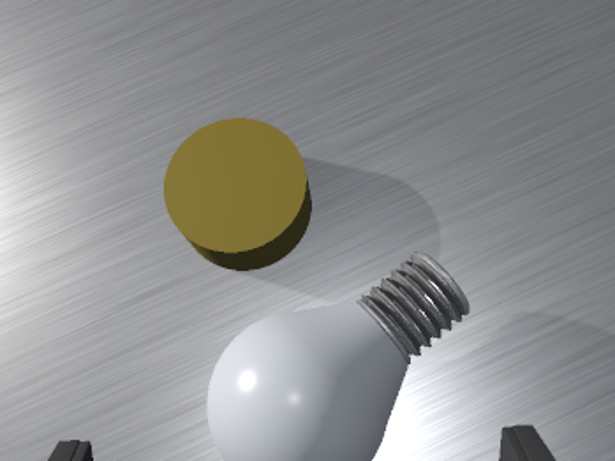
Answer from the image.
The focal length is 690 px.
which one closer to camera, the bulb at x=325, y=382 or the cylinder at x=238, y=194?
bulb

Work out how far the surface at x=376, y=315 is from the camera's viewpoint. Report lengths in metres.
0.204

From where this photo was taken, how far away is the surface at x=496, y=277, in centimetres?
24.4

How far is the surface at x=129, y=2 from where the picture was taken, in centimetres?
29.1

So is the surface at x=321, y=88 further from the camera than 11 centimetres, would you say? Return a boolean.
true

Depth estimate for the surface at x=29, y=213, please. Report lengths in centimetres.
26.5

